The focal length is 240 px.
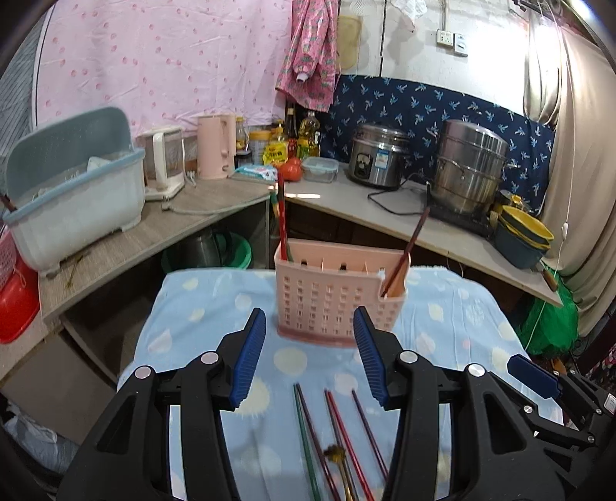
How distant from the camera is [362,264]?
0.348 metres

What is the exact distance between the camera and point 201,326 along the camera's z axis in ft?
1.134

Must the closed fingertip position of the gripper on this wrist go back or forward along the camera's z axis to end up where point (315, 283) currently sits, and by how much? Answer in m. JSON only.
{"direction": "forward", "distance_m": 0.175}

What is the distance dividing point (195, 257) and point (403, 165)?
890 millimetres

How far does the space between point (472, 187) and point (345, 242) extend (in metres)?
0.521

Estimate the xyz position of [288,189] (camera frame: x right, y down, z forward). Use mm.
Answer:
(-71, -218, 836)

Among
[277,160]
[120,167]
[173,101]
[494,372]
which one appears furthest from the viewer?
[277,160]

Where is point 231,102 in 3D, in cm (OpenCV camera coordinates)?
(-34.4, -65.6, 86.7)

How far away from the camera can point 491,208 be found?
2.467ft

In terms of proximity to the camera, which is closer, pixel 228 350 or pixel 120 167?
pixel 228 350

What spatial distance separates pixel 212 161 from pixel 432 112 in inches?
39.24

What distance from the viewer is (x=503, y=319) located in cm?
37.3

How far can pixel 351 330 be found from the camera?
1.113 feet

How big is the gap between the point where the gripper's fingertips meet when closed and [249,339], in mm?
45

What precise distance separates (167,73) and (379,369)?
0.948m

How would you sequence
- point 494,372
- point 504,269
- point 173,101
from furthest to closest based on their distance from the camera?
point 173,101 > point 504,269 > point 494,372

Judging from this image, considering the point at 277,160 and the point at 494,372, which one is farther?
the point at 277,160

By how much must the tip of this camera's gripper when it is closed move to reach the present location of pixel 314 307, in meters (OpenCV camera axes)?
(0.008, 0.046, 0.197)

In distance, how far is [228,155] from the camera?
0.752 metres

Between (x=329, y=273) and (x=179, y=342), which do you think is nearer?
(x=329, y=273)

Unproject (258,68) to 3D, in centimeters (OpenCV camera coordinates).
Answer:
(-24.5, -89.9, 89.7)

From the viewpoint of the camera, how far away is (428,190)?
34.75 inches

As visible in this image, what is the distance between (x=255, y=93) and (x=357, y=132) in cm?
55.8

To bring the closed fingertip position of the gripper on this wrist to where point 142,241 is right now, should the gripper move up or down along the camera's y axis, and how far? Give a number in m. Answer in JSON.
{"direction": "up", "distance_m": 0.054}

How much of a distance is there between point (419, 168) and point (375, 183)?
35.9cm

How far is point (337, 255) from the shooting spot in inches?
13.61

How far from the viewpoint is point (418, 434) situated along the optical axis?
4.2 cm
